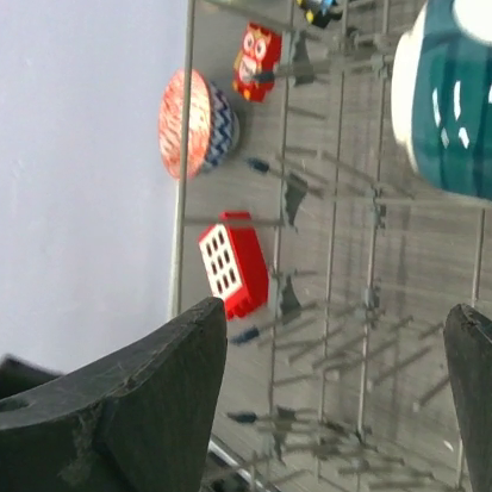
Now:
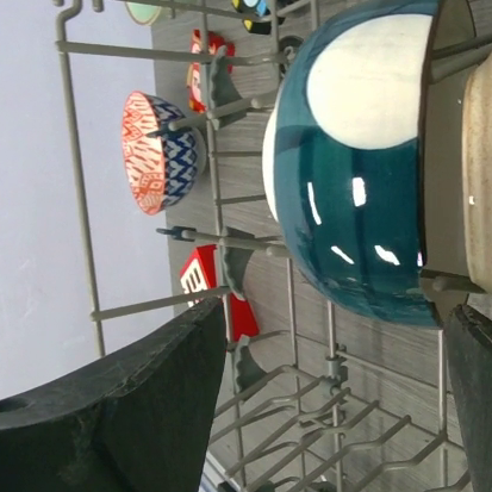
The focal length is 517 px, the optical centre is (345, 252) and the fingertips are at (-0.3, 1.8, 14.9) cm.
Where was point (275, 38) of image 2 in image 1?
[345, 24]
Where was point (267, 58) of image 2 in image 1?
[336, 37]
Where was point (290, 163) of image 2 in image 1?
[435, 58]
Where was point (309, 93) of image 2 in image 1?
[455, 6]
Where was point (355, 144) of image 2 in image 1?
[490, 41]
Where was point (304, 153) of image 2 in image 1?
[450, 47]
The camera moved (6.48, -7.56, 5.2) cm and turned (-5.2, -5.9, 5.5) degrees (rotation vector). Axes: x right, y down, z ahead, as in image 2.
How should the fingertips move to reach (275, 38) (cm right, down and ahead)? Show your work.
Same point in image 1: (345, 24)
Lens distortion: small
Without the rotation = (345, 24) rotated by (5.2, 5.9, -5.5) degrees = (374, -37)
Parallax in x = 374 - 275 = 99 px
Pixels from centre = 374 - 345 = 29 px
Depth = (focal length · move right - pixels from centre · move ahead) / parallax = (517 · 6.48 - 29 · 5.2) / 99 = (3350.16 - 150.8) / 99 = 3199.36 / 99 = 32.3 cm
Right of the camera = (x - centre x) · depth / focal length = (275 - 345) · 32.3 / 517 = -4.4 cm
Down from the camera = (y - centre y) · depth / focal length = (38 - 252) · 32.3 / 517 = -13.4 cm
Offset = (right, down, depth) - fingertips = (-4.4, -13.4, 32.3) - (-0.3, 1.8, 14.9) = (-4.1, -15.2, 17.4) cm
Would closing now pinch that exact spot? no
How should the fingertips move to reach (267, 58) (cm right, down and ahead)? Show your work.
Same point in image 1: (336, 37)
Lens distortion: small
Without the rotation = (336, 37) rotated by (5.2, 5.9, -5.5) degrees = (366, -21)
Parallax in x = 366 - 267 = 99 px
Pixels from centre = 366 - 345 = 21 px
Depth = (focal length · move right - pixels from centre · move ahead) / parallax = (517 · 6.48 - 21 · 5.2) / 99 = (3350.16 - 109.2) / 99 = 3240.96 / 99 = 32.7 cm
Right of the camera = (x - centre x) · depth / focal length = (267 - 345) · 32.7 / 517 = -4.9 cm
Down from the camera = (y - centre y) · depth / focal length = (58 - 252) · 32.7 / 517 = -12.3 cm
Offset = (right, down, depth) - fingertips = (-4.9, -12.3, 32.7) - (-0.3, 1.8, 14.9) = (-4.6, -14.1, 17.8) cm
Would closing now pinch that exact spot? no
